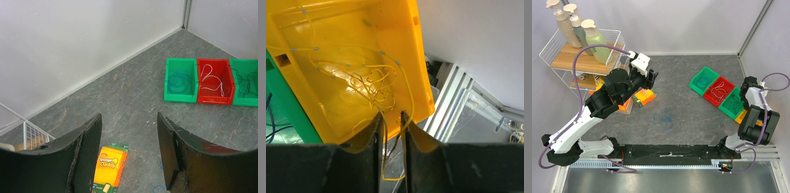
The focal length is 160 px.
Give me the side offset to the yellow bin located at (399,36), measured from the fingertips. I need it in centimeters. Tell me briefly.
Approximately 0.8 cm right.
How much more must the gripper move forward for its fingers to be level with the yellow bin located at (399,36)? I need it in centimeters. Tell me briefly.
Approximately 7.2 cm.
